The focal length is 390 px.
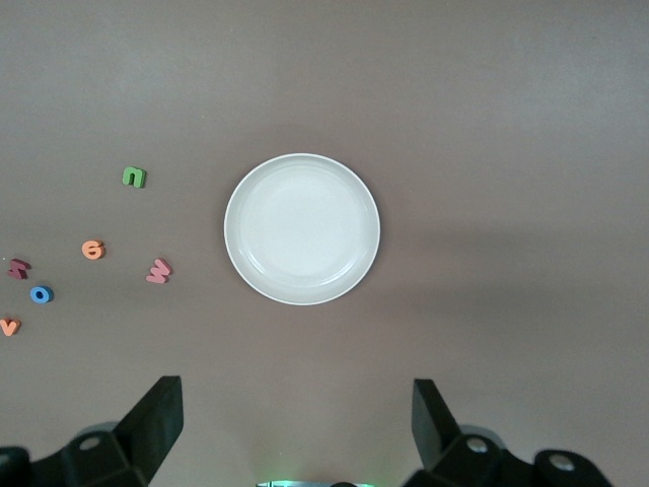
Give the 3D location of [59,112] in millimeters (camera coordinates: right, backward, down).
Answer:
(-335, -486, -166)

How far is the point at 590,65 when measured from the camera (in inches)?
18.58

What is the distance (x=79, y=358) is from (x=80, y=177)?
10.69 inches

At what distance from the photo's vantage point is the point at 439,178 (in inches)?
19.92

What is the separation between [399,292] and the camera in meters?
0.546

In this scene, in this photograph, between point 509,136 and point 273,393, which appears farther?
point 273,393

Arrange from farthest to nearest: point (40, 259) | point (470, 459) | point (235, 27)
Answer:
1. point (40, 259)
2. point (235, 27)
3. point (470, 459)

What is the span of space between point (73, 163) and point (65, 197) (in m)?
0.047

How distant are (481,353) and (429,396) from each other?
19.33 inches

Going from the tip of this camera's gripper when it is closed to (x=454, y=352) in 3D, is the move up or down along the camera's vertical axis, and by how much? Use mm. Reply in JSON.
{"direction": "down", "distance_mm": 97}

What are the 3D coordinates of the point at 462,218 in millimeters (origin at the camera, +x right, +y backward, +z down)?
(180, -519, -35)

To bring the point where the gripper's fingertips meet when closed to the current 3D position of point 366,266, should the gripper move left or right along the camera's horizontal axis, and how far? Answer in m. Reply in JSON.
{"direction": "right", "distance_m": 0.063}

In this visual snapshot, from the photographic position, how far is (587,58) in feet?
1.542

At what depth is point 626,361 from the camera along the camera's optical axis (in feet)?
1.876

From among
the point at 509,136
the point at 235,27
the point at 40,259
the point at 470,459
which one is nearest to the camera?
the point at 470,459

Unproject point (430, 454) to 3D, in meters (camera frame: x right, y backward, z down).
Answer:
(0.033, -0.123, 0.066)

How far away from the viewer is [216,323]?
22.12 inches

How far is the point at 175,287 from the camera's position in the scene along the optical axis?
54.7cm

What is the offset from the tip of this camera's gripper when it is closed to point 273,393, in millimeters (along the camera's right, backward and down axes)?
(-71, -429, 164)

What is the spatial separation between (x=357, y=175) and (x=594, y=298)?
379 mm

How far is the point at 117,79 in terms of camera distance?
47.6 centimetres

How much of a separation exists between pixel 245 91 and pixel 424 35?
0.736 feet

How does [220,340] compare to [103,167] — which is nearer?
[103,167]

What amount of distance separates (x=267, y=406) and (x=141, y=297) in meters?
0.247

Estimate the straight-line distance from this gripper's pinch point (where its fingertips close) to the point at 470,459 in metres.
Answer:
0.080

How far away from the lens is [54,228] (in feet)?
1.719

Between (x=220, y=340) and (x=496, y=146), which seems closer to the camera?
(x=496, y=146)
